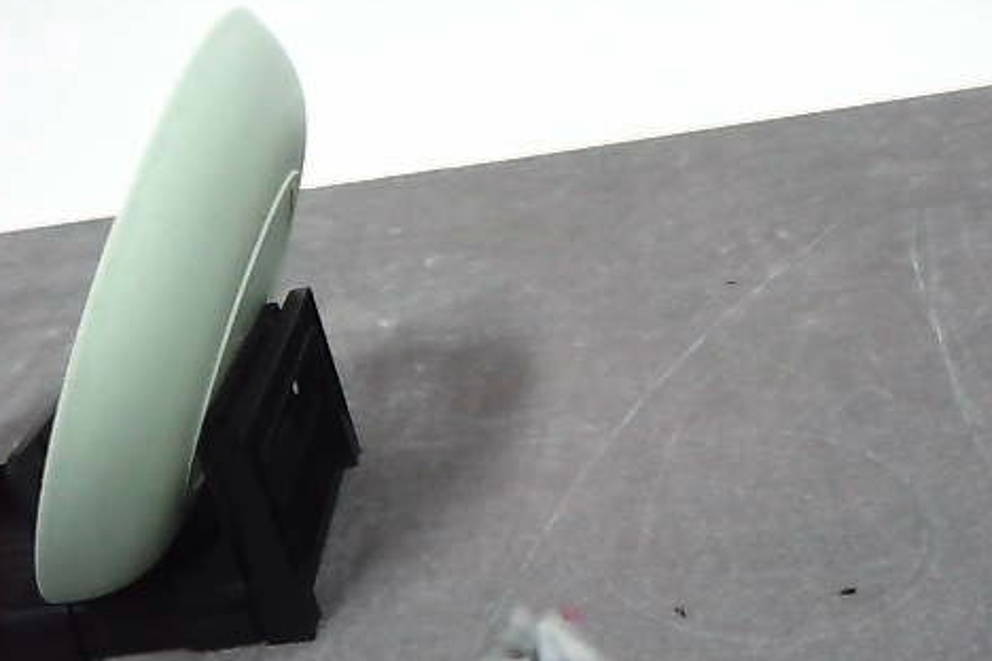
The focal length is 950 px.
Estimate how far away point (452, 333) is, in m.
0.499
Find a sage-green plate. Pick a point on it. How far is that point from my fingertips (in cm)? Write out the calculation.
Where the fingertips would meet: at (535, 643), depth ~ 13.4 cm
Sage-green plate: at (187, 272), depth ~ 23.9 cm
Forward = object depth - fingertip depth = 23.9 - 13.4 = 10.5 cm
Right of the fingertips ~ -8.7 cm
Down from the fingertips ~ -7.3 cm
Total distance = sqrt(forward**2 + right**2 + down**2) = sqrt(10.5**2 + (-8.7)**2 + (-7.3)**2) = 15.5 cm
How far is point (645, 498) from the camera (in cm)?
35.5
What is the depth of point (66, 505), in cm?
24.2
